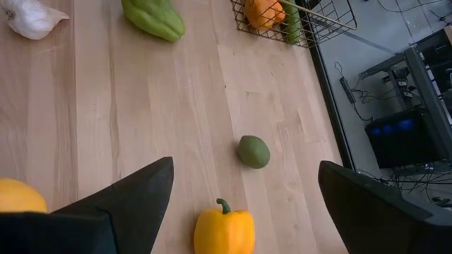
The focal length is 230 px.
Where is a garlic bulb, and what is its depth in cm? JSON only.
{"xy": [33, 18], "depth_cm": 26.0}
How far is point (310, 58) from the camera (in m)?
0.612
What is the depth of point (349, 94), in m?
2.342
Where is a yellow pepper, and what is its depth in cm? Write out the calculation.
Position in the image: (224, 226)
Edges: (195, 226), (253, 226)
Size in the image = 253 − 195 = 58 px
Actual size ≈ 7.6 cm
Depth = focal length × actual size / size in the image = 230 × 7.6 / 58 = 30.1 cm
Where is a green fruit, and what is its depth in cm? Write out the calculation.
Position in the image: (253, 148)
Edges: (253, 136), (253, 168)
Size in the image = 168 − 136 = 32 px
Actual size ≈ 5.2 cm
Depth = focal length × actual size / size in the image = 230 × 5.2 / 32 = 37.4 cm
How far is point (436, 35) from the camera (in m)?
2.280
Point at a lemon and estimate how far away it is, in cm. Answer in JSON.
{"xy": [21, 200], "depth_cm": 20.7}
